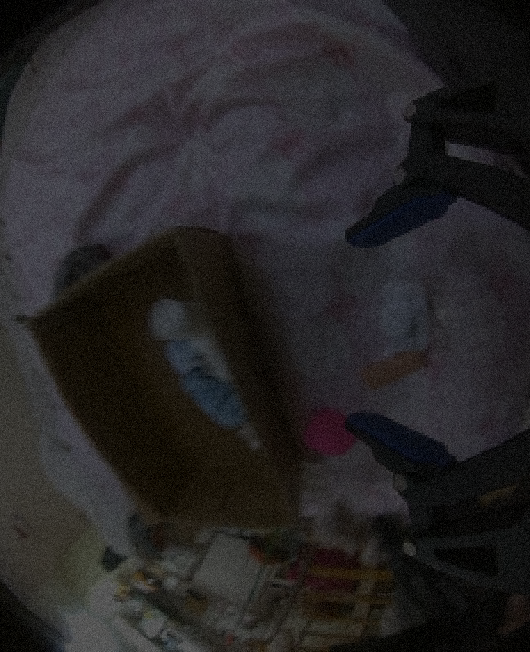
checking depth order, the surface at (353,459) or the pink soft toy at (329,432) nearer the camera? The pink soft toy at (329,432).
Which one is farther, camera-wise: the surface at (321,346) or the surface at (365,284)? The surface at (321,346).
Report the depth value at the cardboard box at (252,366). 7.4 inches.
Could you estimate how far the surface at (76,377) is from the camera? 7.3 inches.
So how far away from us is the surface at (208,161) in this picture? 6.9 inches.
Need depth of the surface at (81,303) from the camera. 8.1 inches.
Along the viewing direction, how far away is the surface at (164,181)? 7.6 inches.
